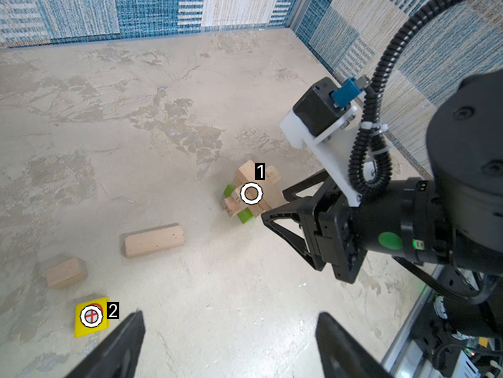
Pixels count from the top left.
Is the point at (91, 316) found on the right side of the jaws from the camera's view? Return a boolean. False
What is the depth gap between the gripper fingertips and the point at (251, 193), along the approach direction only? ~17.2 centimetres.
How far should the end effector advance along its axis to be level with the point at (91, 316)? ~8.3 centimetres.
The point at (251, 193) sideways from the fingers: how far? Right 2.8 centimetres.
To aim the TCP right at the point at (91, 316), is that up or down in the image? Down.
